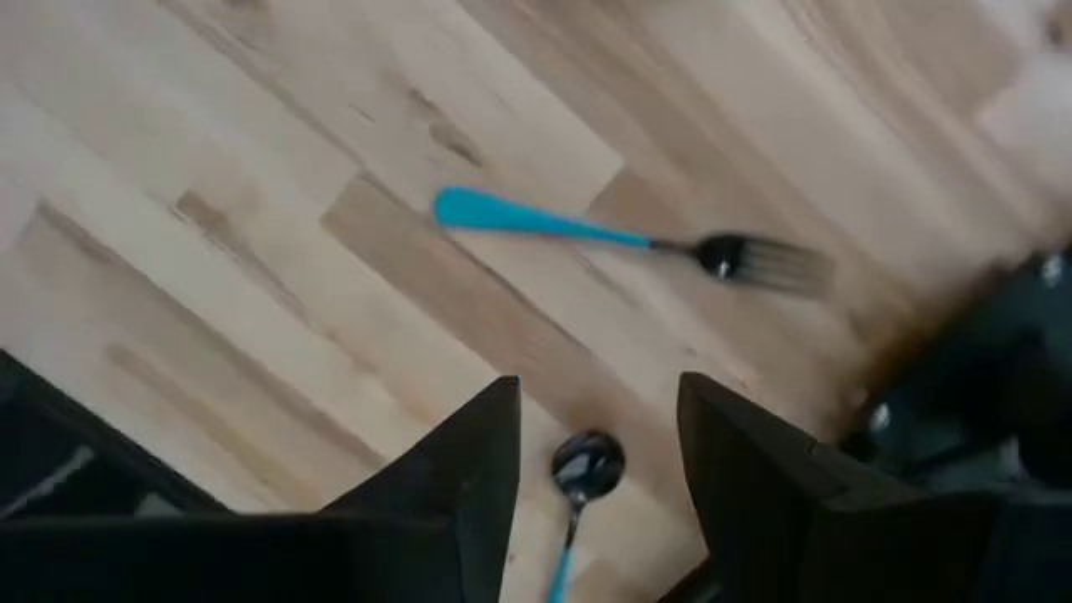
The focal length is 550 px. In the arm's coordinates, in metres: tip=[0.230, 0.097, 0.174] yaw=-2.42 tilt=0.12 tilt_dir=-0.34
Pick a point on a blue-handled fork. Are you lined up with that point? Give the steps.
Blue-handled fork: pixel (620, 235)
Spot straight below the gripper: (589, 250)
Error right in the picture ≈ 0.016 m
Error up in the picture ≈ 0.008 m
Picture right, in the arm's axes = (cos(yaw), sin(yaw)) = (cos(-2.42), sin(-2.42)) = (-0.751, -0.661)
Picture up, in the arm's axes = (-sin(yaw), cos(yaw)) = (0.661, -0.751)
Move = error right · picture right + error up · picture up = 0.016 · (-0.751, -0.661) + 0.008 · (0.661, -0.751) = (-0.007, -0.017) m
New position = tip + move = (0.230, 0.097) + (-0.007, -0.017) = (0.223, 0.080) m
Length of the move = √((-0.007)² + (-0.017)²) = 0.018 m
Lined up (within 0.02 m)? 0.018 < 0.02, so yes
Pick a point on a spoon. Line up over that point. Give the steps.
Spoon: pixel (580, 466)
Spot straight below the gripper: (589, 250)
Error right in the picture ≈ -0.003 m
Error up in the picture ≈ -0.126 m
Picture right, in the arm's axes = (cos(yaw), sin(yaw)) = (cos(-2.42), sin(-2.42)) = (-0.751, -0.661)
Picture up, in the arm's axes = (-sin(yaw), cos(yaw)) = (0.661, -0.751)
Move = error right · picture right + error up · picture up = -0.003 · (-0.751, -0.661) + (-0.126) · (0.661, -0.751) = (-0.081, 0.097) m
New position = tip + move = (0.230, 0.097) + (-0.081, 0.097) = (0.149, 0.194) m
Length of the move = √((-0.081)² + 0.097²) = 0.126 m
Lined up to begin with (within 0.02 m)? 0.126 ≥ 0.02, so no
